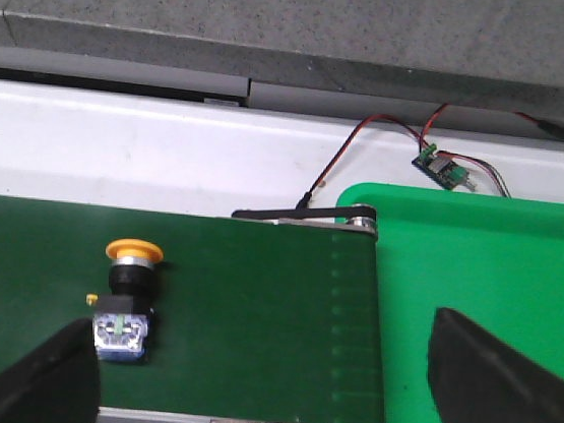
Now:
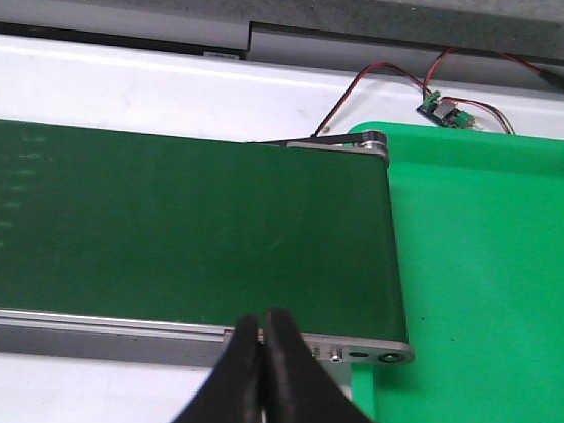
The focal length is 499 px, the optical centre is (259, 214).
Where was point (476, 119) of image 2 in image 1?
[470, 173]
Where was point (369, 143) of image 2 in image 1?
[359, 219]
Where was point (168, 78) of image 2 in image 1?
[168, 129]
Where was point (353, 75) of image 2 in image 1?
[352, 124]
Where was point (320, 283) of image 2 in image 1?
[304, 372]
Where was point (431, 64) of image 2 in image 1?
[430, 116]
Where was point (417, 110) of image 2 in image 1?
[412, 162]
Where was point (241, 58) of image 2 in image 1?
[241, 105]
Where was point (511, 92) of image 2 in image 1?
[509, 142]
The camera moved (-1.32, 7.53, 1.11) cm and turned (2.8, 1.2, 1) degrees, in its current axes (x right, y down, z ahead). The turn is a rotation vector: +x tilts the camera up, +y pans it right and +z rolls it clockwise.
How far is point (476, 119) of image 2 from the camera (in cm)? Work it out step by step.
Match in image 1: (470, 173)
Lens distortion: small
Without the rotation = (470, 173) rotated by (-2.8, -1.2, -1) degrees = (457, 194)
Disparity in y = 194 − 119 = 75 px
Pixels from centre = 194 − 214 = -20 px
Depth = (focal length × move down − pixels from centre × move ahead) ÷ disparity = (499 × 7.53 − (-20) × 1.11) ÷ 75 = (3757.47 − (-22.2)) ÷ 75 = 3779.67 ÷ 75 = 50.4 cm
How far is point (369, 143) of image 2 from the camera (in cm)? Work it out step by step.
Match in image 1: (359, 219)
Lens distortion: small
Without the rotation = (359, 219) rotated by (-2.8, -1.2, -1) degrees = (349, 242)
Disparity in y = 242 − 143 = 99 px
Pixels from centre = 242 − 214 = 28 px
Depth = (focal length × move down − pixels from centre × move ahead) ÷ disparity = (499 × 7.53 − 28 × 1.11) ÷ 99 = (3757.47 − 31.08) ÷ 99 = 3726.39 ÷ 99 = 37.6 cm
